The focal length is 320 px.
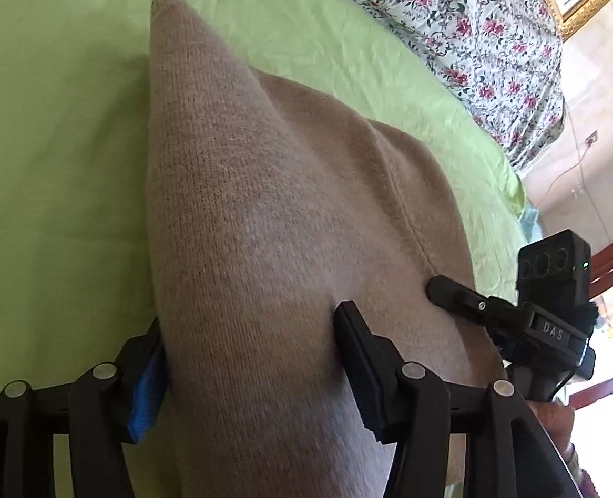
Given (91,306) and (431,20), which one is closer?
(91,306)

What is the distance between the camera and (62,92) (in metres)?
0.125

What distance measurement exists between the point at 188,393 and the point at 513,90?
0.791m

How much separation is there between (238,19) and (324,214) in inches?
9.53

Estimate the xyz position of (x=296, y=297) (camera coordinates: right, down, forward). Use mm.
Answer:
(-3, 16, 105)

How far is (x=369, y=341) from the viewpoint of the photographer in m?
0.097

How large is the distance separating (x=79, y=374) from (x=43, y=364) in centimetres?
1.5

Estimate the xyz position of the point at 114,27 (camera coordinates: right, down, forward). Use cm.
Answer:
(-13.3, -15.9, 16.2)

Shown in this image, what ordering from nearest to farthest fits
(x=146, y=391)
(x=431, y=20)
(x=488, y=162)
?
1. (x=146, y=391)
2. (x=431, y=20)
3. (x=488, y=162)

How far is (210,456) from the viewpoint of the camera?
7.8cm

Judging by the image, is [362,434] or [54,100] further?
[54,100]

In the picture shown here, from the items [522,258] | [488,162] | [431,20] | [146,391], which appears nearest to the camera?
[146,391]

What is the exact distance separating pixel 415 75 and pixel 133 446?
53.4 cm

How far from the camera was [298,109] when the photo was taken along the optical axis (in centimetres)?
20.4

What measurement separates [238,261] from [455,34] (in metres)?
0.502

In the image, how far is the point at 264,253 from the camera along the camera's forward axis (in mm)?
105

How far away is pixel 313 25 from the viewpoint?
0.312 meters

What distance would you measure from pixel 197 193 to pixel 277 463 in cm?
8.9

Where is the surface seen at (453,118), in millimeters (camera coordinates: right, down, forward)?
(284, -234, 532)

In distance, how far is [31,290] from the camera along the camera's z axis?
0.303ft

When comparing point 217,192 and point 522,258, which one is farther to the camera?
point 522,258

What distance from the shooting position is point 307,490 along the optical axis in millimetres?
77

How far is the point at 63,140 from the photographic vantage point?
12.0 cm
